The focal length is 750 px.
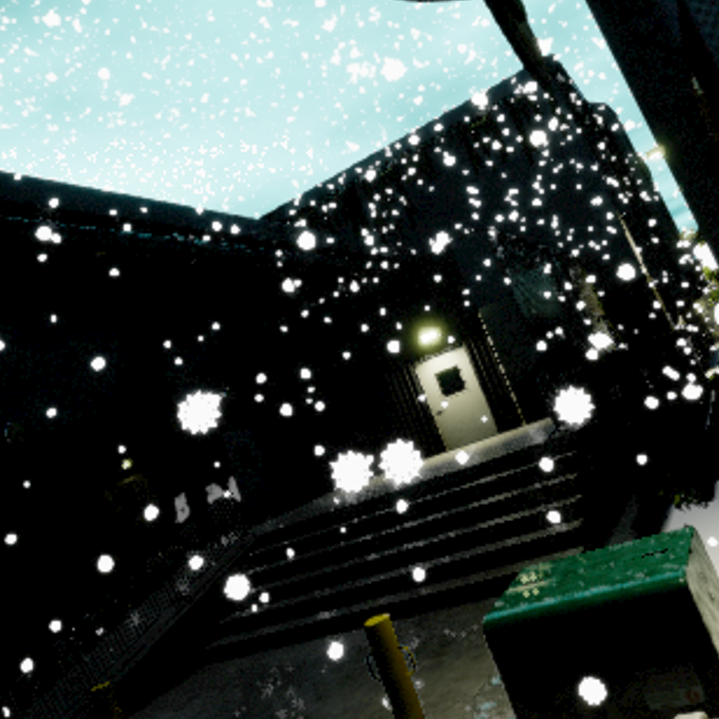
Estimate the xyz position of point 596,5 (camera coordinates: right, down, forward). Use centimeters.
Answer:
(33, -50, 101)

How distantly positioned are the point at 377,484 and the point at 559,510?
688 cm

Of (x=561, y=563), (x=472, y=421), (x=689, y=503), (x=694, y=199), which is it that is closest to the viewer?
(x=694, y=199)

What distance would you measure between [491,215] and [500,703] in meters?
30.9

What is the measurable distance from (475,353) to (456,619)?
10.5 meters

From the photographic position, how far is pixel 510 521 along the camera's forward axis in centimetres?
1146

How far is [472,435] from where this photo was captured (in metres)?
20.1

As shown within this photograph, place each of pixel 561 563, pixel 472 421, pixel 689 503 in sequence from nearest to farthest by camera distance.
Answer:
pixel 561 563 → pixel 689 503 → pixel 472 421

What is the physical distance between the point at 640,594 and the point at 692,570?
0.45 meters

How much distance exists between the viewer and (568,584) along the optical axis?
5472 millimetres

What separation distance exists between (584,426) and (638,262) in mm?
21782

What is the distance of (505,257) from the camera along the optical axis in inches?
831

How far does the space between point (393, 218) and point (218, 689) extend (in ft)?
97.9

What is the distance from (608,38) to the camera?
1020 millimetres

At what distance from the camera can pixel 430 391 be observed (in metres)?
20.5

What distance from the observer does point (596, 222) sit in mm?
33410

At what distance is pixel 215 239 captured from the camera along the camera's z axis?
76.2 ft

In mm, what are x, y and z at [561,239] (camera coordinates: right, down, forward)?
(9175, -5706, 34556)

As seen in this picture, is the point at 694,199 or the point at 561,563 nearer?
the point at 694,199

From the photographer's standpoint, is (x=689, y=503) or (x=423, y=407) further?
(x=423, y=407)

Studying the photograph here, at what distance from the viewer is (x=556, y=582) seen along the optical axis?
568 centimetres

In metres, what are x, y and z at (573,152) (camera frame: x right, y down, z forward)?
(9.56, -9.48, 33.55)
